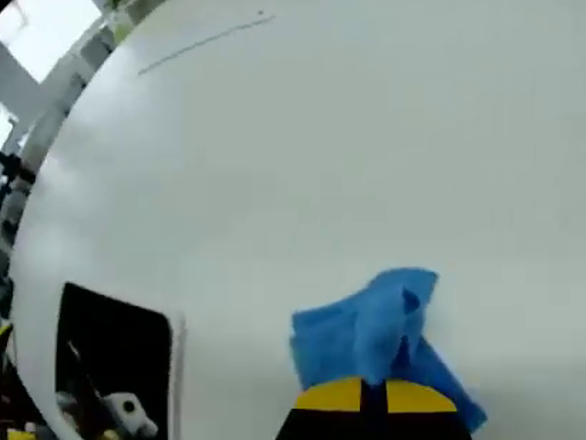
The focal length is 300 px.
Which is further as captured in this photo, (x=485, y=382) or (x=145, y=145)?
(x=145, y=145)

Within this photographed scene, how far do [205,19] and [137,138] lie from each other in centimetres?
29.1

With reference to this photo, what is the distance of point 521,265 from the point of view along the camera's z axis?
12.0 cm

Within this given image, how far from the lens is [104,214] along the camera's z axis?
29.2cm

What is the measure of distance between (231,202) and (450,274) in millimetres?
150

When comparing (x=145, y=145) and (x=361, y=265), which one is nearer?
(x=361, y=265)

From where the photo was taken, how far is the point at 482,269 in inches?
5.06

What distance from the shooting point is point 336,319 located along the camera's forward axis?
125mm

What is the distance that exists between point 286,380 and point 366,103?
19.1cm

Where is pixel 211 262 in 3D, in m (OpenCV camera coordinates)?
(-0.056, 0.028, 0.198)

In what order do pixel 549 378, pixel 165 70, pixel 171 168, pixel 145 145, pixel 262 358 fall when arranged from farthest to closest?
pixel 165 70, pixel 145 145, pixel 171 168, pixel 262 358, pixel 549 378

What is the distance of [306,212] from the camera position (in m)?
0.18

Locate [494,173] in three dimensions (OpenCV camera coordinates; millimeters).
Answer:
(116, -30, 146)

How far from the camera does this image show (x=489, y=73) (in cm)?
17.7

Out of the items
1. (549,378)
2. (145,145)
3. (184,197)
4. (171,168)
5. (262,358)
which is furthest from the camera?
(145,145)

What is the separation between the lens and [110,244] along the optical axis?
26.4 centimetres

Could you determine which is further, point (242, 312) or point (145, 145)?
point (145, 145)

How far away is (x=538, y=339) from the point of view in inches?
4.02

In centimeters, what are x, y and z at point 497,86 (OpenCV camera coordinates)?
(14.4, -10.5, 17.0)

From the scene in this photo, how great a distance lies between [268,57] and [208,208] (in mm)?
175

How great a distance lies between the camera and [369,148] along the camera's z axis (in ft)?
0.61

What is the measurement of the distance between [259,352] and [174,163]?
189 millimetres

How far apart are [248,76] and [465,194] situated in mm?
236
